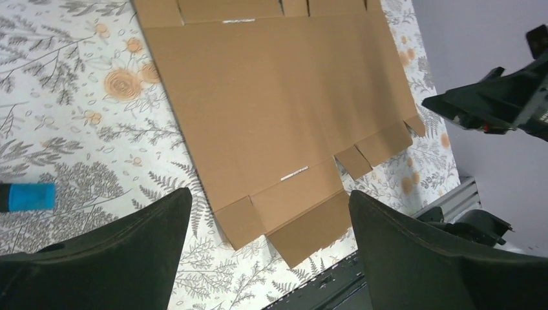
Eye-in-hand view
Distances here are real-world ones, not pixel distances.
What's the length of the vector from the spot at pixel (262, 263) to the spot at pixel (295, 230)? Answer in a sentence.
The distance of the spot at pixel (262, 263) from the spot at pixel (295, 230) is about 68 mm.
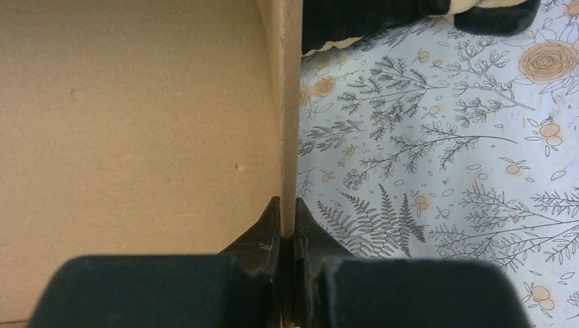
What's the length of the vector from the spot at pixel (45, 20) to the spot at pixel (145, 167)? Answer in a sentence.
The distance of the spot at pixel (45, 20) from the spot at pixel (145, 167) is about 78 mm.
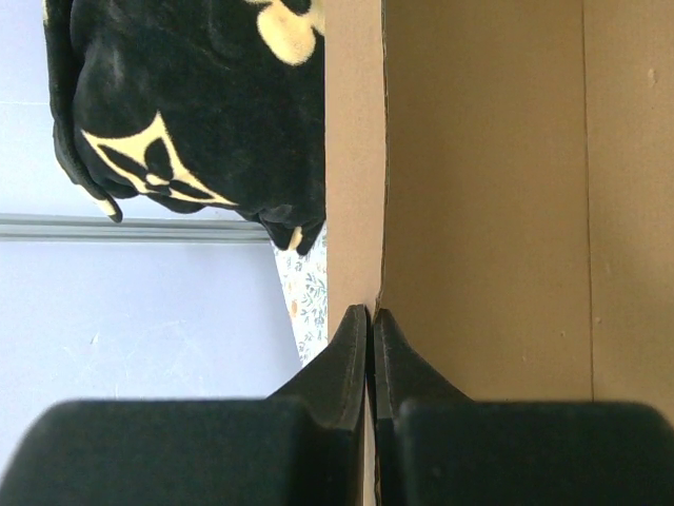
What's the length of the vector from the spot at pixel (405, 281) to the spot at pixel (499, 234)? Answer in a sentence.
The distance of the spot at pixel (405, 281) from the spot at pixel (499, 234) is about 65 mm.
